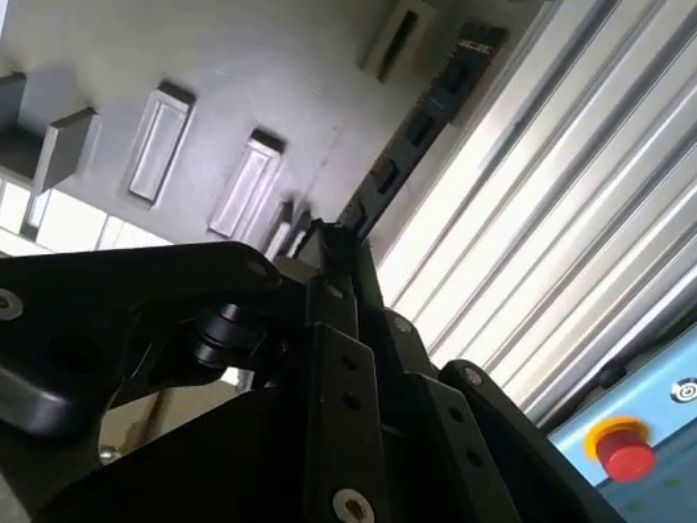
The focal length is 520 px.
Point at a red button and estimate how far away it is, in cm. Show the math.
Location: (627, 457)
Endpoints: (614, 432), (638, 479)
Span in pixels = √((638 − 614)² + (479 − 432)²) = 53 px
Actual span ≈ 2.9 cm
Depth = focal length × actual span ÷ span in pixels = 520 × 2.9 ÷ 53 = 28.5 cm
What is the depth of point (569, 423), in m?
0.32
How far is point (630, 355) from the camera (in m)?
0.32
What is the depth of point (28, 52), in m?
0.23
